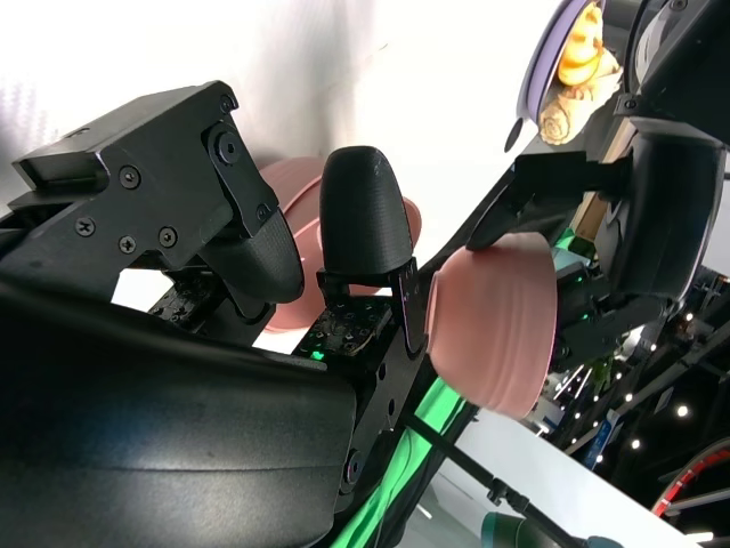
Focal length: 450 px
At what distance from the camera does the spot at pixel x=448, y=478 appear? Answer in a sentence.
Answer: From the lens, the spot at pixel x=448, y=478 is about 222.6 centimeters away.
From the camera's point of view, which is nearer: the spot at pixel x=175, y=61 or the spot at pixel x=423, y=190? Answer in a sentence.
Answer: In this photo, of the spot at pixel x=175, y=61 and the spot at pixel x=423, y=190, the one closer to the camera is the spot at pixel x=175, y=61.
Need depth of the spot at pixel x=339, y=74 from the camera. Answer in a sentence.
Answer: From where the picture was taken, the spot at pixel x=339, y=74 is about 31.7 centimeters away.
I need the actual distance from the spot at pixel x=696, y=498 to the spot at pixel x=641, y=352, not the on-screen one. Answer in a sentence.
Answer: The spot at pixel x=641, y=352 lies at a distance from the spot at pixel x=696, y=498 of about 148.6 centimeters.
